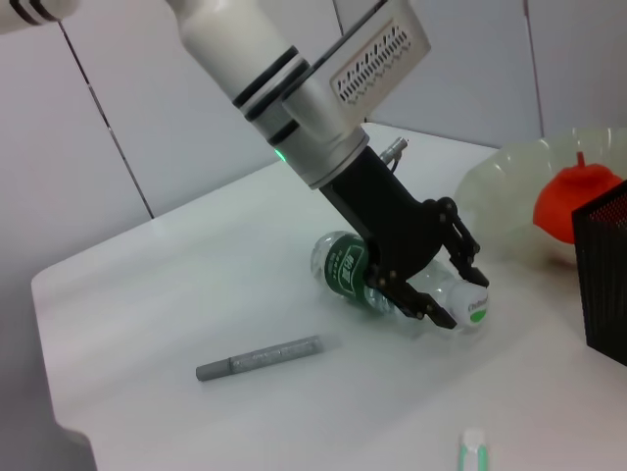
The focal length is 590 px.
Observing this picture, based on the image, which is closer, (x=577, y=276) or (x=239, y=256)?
(x=577, y=276)

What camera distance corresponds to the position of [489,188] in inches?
23.74

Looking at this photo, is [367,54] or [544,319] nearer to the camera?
[367,54]

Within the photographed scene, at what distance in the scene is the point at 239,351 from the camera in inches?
21.49

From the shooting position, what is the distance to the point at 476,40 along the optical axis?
719mm

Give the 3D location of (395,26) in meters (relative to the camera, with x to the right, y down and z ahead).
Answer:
(0.045, -0.125, 0.357)

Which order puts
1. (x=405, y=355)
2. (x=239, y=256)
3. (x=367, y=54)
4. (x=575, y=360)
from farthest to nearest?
1. (x=239, y=256)
2. (x=405, y=355)
3. (x=575, y=360)
4. (x=367, y=54)

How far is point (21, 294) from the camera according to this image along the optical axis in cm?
87.8

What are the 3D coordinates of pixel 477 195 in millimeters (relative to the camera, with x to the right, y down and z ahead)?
(155, -41, 587)

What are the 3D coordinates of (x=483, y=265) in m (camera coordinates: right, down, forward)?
(0.152, 0.027, 0.556)

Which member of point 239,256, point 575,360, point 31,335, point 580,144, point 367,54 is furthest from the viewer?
point 31,335

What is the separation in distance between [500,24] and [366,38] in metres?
0.387

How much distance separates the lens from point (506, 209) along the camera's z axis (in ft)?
1.979

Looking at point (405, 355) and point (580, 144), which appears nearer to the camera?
point (405, 355)

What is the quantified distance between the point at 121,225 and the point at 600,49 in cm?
68.8

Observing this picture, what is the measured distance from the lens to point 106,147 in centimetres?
87.4

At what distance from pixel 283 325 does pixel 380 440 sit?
0.595 ft

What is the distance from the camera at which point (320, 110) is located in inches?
14.01

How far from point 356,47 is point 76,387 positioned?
42.2 cm

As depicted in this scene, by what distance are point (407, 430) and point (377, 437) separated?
21mm

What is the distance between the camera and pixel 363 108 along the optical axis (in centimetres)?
36.5

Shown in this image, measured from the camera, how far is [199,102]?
91.4 centimetres

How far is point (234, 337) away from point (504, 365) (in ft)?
0.833
